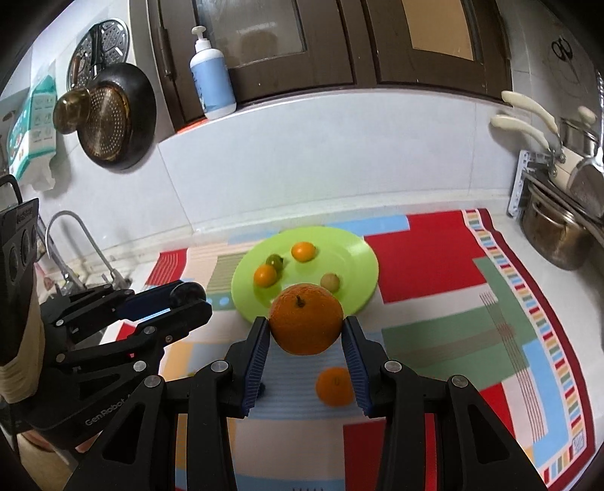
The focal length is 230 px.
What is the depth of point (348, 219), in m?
0.41
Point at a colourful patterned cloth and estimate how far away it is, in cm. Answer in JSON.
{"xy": [456, 304], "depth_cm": 26.1}
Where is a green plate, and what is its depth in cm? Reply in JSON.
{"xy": [342, 253], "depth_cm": 36.5}
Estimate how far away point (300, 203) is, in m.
0.41
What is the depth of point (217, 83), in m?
0.27
